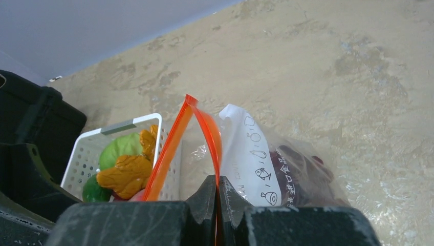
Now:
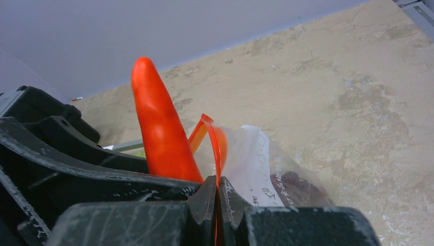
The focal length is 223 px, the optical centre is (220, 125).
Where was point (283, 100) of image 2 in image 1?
[277, 68]
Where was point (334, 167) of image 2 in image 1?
[332, 136]
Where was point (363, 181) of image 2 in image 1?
[361, 149]
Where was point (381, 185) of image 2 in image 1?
[379, 152]
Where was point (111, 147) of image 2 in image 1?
[99, 131]
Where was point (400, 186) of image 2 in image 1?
[398, 152]
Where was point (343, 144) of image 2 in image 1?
[341, 112]
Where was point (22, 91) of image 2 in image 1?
out of view
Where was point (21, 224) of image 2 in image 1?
moved
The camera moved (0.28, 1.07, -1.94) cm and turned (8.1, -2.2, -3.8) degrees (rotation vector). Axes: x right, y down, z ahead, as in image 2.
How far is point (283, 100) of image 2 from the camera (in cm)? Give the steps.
Match in image 1: (277, 68)
Lens distortion: small
With the camera's turn undone = (277, 68) rotated by (-8.1, 2.2, 3.8) degrees = (287, 104)
Disparity in x = 287 - 283 = 4 px, too small to triangulate
Depth ≈ 45.7 cm
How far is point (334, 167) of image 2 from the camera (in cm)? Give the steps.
Match in image 1: (332, 136)
Lens distortion: small
With the camera's turn undone = (332, 136) rotated by (-8.1, 2.2, 3.8) degrees = (343, 177)
Disparity in y = 177 - 167 = 10 px
Pixels from centre = 177 - 125 = 52 px
Depth = (focal length · move down - pixels from centre · move ahead) / disparity = (223 · 1.07 - 52 · (-1.94)) / 10 = (238.61 - (-100.88)) / 10 = 339.49 / 10 = 33.9 cm
